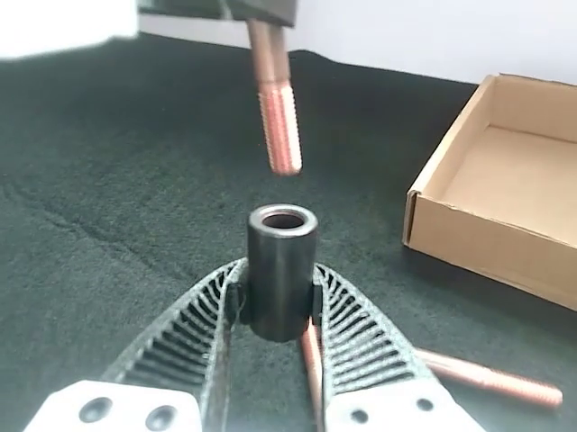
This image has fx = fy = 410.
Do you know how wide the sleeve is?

0.7 inches.

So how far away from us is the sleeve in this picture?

4.3 inches.

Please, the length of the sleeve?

1.6 inches.

